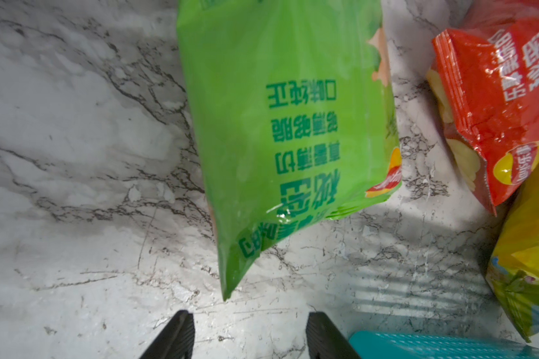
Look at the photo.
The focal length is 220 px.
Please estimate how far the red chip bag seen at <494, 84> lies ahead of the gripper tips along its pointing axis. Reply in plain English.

That'd be 11.2 cm.

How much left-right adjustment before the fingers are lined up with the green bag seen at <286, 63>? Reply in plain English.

It's 1.4 cm to the right.

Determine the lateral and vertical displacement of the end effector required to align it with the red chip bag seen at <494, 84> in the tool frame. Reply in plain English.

Roughly 17.6 cm to the right and 8.6 cm up.

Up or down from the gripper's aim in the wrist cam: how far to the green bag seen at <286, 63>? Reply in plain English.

Roughly 9.3 cm up.

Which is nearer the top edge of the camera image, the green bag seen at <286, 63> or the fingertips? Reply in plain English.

The green bag seen at <286, 63> is nearer the top of the camera image than the fingertips.

